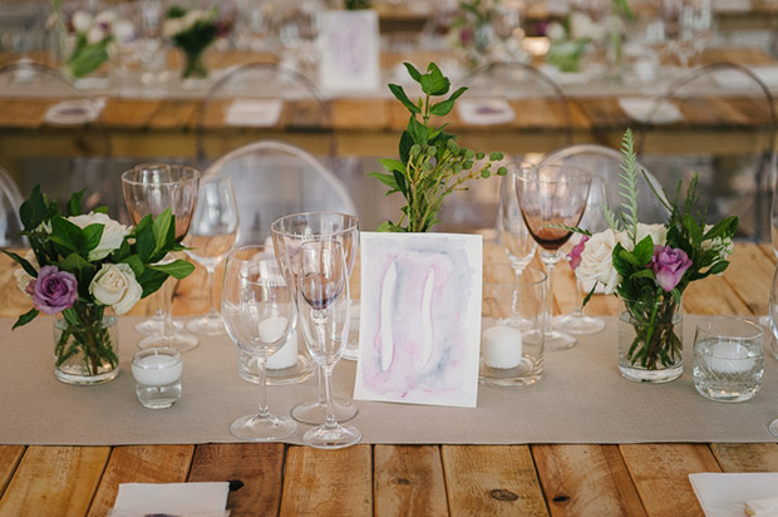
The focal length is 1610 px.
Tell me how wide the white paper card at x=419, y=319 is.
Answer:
0.12 m
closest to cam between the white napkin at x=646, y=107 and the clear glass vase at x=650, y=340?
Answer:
the clear glass vase
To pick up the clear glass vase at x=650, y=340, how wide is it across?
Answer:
0.07 m
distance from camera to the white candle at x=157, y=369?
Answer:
1.62 m
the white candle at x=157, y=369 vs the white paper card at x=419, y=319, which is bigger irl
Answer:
the white paper card
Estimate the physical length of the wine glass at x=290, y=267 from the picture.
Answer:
0.21 m
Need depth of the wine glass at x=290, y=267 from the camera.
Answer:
1.53 m
